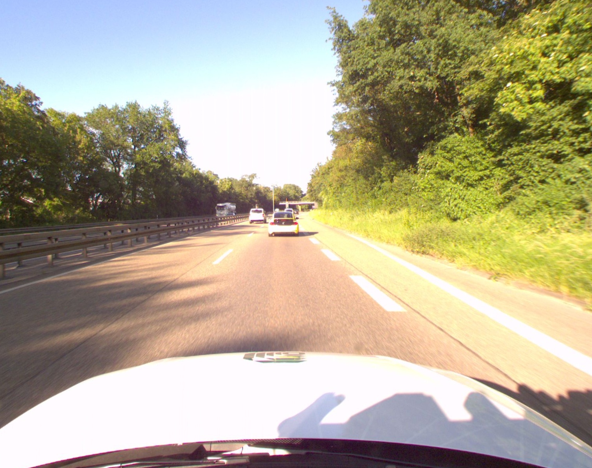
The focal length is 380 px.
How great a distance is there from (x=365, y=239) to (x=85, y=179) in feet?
122

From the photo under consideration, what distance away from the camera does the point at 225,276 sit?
869 cm

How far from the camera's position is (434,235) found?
40.5 feet

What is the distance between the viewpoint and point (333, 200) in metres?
58.8

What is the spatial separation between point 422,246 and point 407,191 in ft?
51.8

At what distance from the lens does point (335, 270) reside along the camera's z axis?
9684 millimetres

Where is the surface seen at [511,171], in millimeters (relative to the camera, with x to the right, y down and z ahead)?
(8316, -2447, 15230)

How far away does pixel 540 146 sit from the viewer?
1333cm

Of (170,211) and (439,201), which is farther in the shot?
(170,211)

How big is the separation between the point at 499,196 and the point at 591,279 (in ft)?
36.9

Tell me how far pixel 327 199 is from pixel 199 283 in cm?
6521

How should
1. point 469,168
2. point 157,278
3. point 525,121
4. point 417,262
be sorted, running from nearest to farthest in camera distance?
point 157,278
point 417,262
point 525,121
point 469,168

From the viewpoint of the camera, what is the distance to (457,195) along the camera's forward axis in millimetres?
19166

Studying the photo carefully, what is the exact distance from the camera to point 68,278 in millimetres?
8336

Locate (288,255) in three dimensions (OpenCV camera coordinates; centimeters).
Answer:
(-28, 68, 1275)

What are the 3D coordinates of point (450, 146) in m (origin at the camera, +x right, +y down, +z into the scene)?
(7.60, -4.33, 19.19)

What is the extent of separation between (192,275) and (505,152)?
1270 cm

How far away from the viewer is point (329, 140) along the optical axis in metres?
33.4

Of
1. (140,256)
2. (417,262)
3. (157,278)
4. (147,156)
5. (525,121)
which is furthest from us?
(147,156)

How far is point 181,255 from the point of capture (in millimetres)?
12831

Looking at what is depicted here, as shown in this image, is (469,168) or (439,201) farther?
(439,201)

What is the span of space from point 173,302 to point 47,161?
1479 inches

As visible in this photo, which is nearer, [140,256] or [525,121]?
[140,256]
